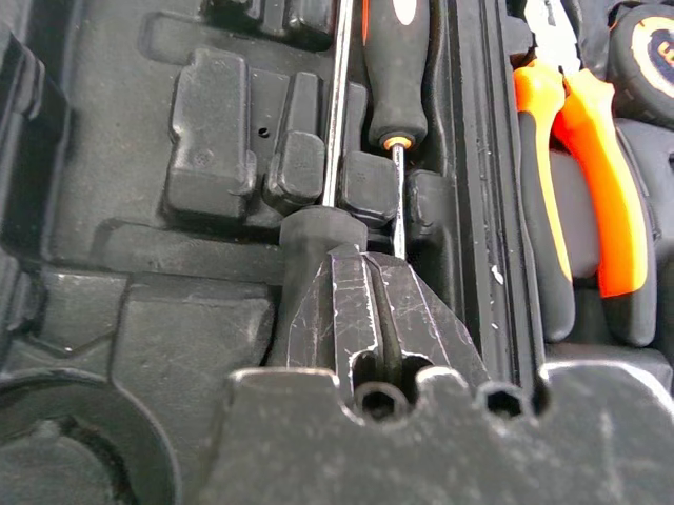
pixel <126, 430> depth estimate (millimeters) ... 92
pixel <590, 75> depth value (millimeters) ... 161
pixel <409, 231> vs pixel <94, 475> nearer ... pixel <94, 475>
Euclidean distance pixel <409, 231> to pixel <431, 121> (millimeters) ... 40
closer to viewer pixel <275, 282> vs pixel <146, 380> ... pixel <146, 380>
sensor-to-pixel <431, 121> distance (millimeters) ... 140
